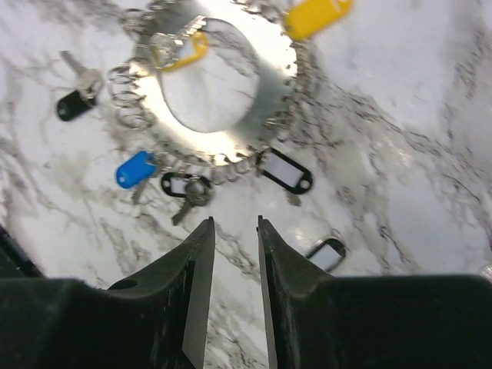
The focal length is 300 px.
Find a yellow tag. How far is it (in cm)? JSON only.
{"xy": [317, 15], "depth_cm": 20.5}
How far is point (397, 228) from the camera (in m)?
0.22
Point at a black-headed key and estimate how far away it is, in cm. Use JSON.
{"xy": [72, 104], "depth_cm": 27.8}
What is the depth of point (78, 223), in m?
0.31
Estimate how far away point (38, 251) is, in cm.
33.4
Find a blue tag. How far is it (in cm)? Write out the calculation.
Pixel: (136, 169)
Edges: (129, 158), (142, 180)
Apparent size = √((142 − 129)² + (180 − 158)²) = 26 px
Actual size ≈ 2.3 cm
Distance from the camera = focal length × actual size ÷ apparent size = 300 × 2.3 ÷ 26 = 26.5 cm
